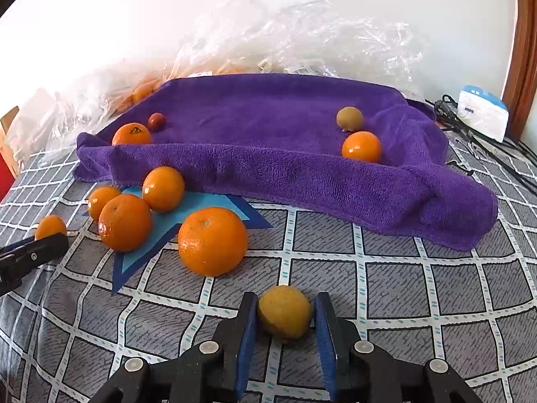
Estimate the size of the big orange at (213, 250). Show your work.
Real size ≈ 3.8 cm
Endpoints: (213, 207), (213, 277)
Apparent size = 277 − 207 = 70 px
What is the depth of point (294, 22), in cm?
30.5
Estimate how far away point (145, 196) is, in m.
0.158
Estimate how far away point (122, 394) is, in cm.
4.9
